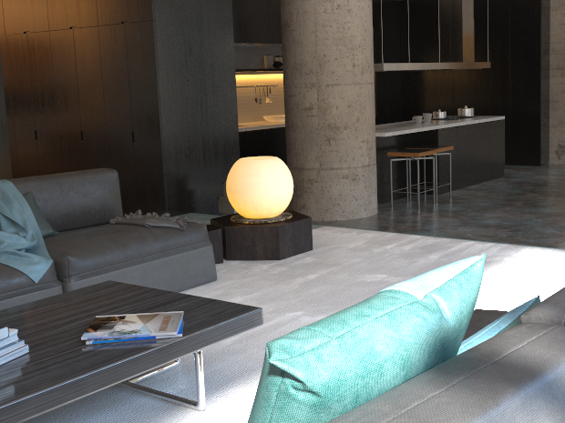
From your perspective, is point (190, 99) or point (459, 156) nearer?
point (190, 99)

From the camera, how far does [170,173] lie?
7257 millimetres

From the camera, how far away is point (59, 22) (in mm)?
7781

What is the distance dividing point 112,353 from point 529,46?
40.1 feet

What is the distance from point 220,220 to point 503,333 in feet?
13.5

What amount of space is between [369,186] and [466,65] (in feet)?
11.1

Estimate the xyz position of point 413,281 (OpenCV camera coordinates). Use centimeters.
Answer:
(24, 13, 149)

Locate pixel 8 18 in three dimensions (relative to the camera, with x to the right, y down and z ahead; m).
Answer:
(-2.74, -1.94, 8.28)

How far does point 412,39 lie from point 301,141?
643 cm

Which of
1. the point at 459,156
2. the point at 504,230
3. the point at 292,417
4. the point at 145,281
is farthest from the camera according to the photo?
the point at 459,156

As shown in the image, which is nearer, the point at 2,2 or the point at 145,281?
the point at 145,281

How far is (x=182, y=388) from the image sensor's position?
3.16 m

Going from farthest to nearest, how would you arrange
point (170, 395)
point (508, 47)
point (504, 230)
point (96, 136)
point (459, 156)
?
1. point (508, 47)
2. point (459, 156)
3. point (504, 230)
4. point (96, 136)
5. point (170, 395)

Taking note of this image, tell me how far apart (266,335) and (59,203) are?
5.20 ft

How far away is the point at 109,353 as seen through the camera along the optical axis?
2.67 meters

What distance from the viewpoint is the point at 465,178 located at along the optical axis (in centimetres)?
1147

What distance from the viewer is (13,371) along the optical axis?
2553 millimetres

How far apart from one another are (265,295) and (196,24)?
12.0 feet

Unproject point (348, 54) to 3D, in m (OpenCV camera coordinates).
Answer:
(0.74, -1.77, 9.05)

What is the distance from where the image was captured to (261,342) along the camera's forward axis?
12.1 feet

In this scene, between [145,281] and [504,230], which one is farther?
[504,230]

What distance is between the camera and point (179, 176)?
24.1 feet

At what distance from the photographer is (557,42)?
13549 millimetres
